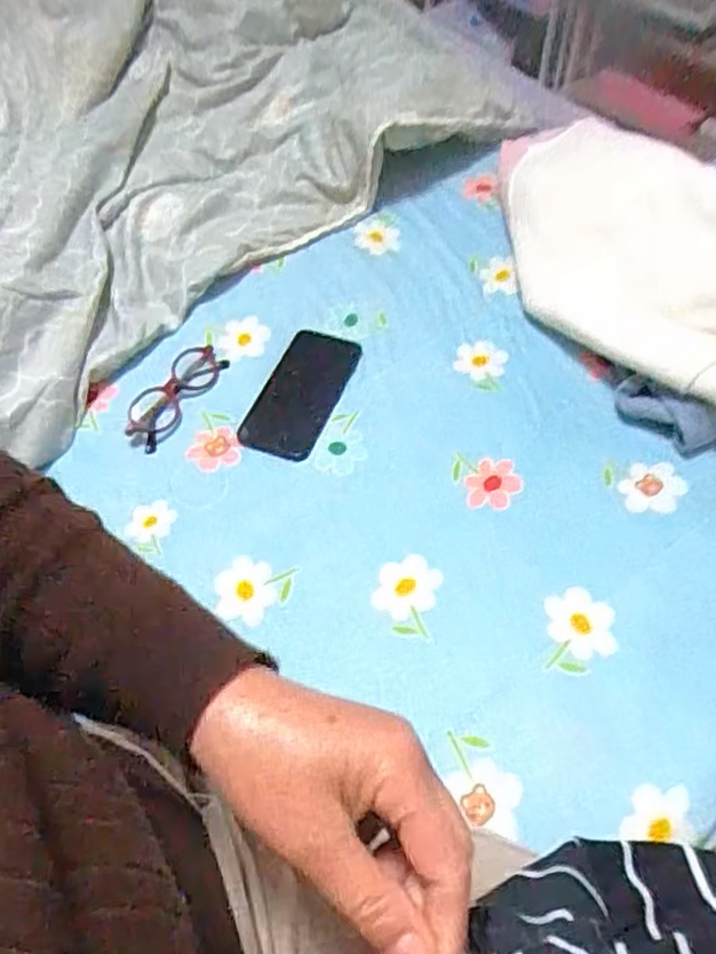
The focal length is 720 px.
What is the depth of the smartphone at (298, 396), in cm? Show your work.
Edge pixels: (331, 336), (267, 454)
Actual size across the view ≈ 14.2 cm
Size in the image = √((331 − 267)² + (454 − 336)²) = 134 px
Distance = focal length × actual size ÷ size in the image = 720 × 14.2 ÷ 134 = 76.3 cm
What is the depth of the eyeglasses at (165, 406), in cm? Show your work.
Edge pixels: (214, 349), (130, 441)
Actual size across the view ≈ 13.1 cm
Size in the image = √((214 − 130)² + (441 − 349)²) = 125 px
Distance = focal length × actual size ÷ size in the image = 720 × 13.1 ÷ 125 = 75.5 cm
